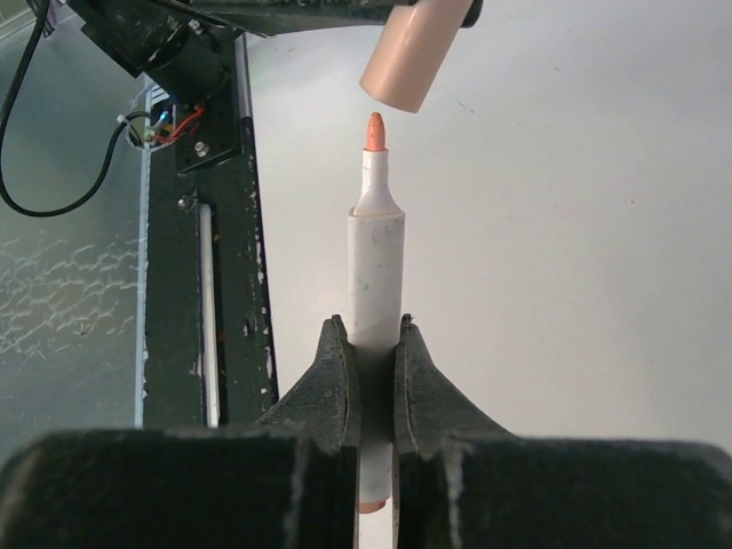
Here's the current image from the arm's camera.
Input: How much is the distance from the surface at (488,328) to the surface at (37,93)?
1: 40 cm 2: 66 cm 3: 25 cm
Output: 2: 66 cm
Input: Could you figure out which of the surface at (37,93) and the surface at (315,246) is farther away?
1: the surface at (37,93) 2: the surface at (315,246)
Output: 1: the surface at (37,93)
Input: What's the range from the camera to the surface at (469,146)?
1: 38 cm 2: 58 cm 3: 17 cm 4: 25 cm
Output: 1: 38 cm
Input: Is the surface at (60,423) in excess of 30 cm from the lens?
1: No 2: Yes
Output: 2: Yes
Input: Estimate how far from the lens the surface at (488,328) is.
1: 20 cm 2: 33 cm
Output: 2: 33 cm
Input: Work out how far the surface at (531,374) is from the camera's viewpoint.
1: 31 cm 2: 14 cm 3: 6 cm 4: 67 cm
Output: 1: 31 cm
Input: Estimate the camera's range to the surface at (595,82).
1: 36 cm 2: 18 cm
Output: 1: 36 cm
